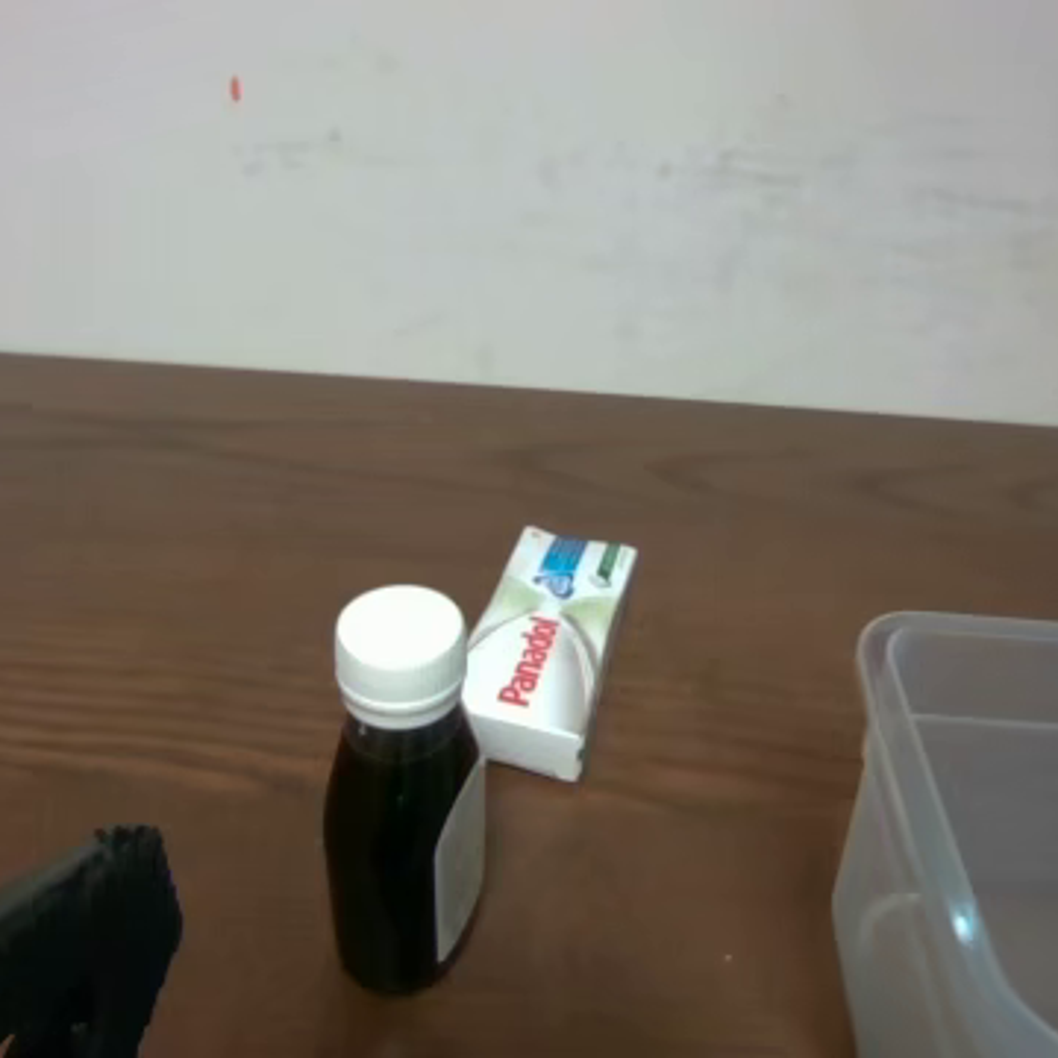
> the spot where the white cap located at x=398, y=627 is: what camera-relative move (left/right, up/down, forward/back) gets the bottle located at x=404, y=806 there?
left: 0.0 cm, up: 4.3 cm, back: 0.5 cm
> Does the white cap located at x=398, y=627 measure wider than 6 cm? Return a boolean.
false
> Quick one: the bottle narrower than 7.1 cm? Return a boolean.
true
